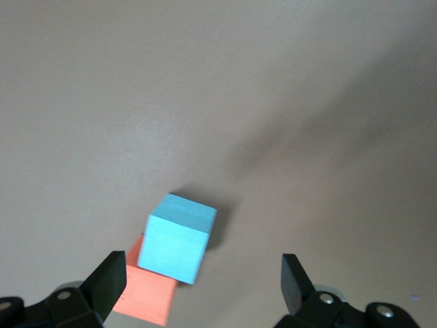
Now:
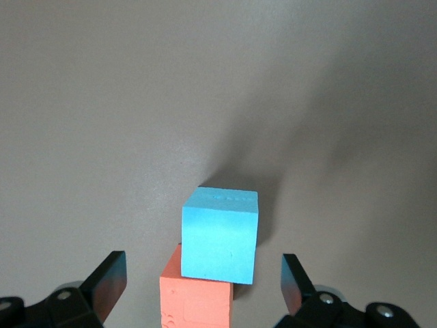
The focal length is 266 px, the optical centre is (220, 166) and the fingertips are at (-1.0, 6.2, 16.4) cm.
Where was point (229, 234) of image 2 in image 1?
[182, 244]
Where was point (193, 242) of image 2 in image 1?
[153, 243]
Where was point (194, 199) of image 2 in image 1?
[161, 207]
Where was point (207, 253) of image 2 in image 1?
[162, 254]
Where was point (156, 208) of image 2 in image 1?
[129, 201]
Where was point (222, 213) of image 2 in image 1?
[180, 227]
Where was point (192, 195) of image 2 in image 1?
[161, 201]
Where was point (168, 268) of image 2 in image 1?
[129, 256]
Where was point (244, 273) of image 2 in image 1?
[186, 274]
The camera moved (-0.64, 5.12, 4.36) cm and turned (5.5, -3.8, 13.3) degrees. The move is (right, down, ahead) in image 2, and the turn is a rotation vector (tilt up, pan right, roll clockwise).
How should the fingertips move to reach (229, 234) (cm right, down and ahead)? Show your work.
In image 1: (182, 244)
Lens distortion: small
Without the rotation = (182, 244) rotated by (-5.5, 3.8, -13.3) degrees = (221, 277)
Parallax in y = 277 - 234 = 43 px
Pixels from centre = 277 - 166 = 111 px
Depth = (focal length × move down - pixels from centre × move ahead) / parallax = (266 × 5.12 - 111 × 4.36) / 43 = (1361.92 - 483.96) / 43 = 877.96 / 43 = 20.4 cm
Right of the camera = (x - centre x) × depth / focal length = (229 - 220) × 20.4 / 266 = 0.7 cm
Down from the camera = (y - centre y) × depth / focal length = (234 - 166) × 20.4 / 266 = 5.2 cm
From the fingertips = (right, down, depth) - fingertips = (0.7, 5.2, 20.4) - (-1.0, 6.2, 16.4) = (1.7, -1.0, 4.0) cm
Between the fingers? no
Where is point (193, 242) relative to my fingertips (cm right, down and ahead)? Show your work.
In image 1: (153, 243)
Lens distortion: small
Without the rotation = (153, 243) rotated by (-5.5, 3.8, -13.3) degrees = (192, 282)
Parallax in y = 282 - 242 = 40 px
Pixels from centre = 282 - 166 = 116 px
Depth = (focal length × move down - pixels from centre × move ahead) / parallax = (266 × 5.12 - 116 × 4.36) / 40 = (1361.92 - 505.76) / 40 = 856.16 / 40 = 21.4 cm
Right of the camera = (x - centre x) × depth / focal length = (193 - 220) × 21.4 / 266 = -2.2 cm
Down from the camera = (y - centre y) × depth / focal length = (242 - 166) × 21.4 / 266 = 6.1 cm
From the fingertips = (right, down, depth) - fingertips = (-2.2, 6.1, 21.4) - (-1.0, 6.2, 16.4) = (-1.2, -0.1, 5.0) cm
Between the fingers? no
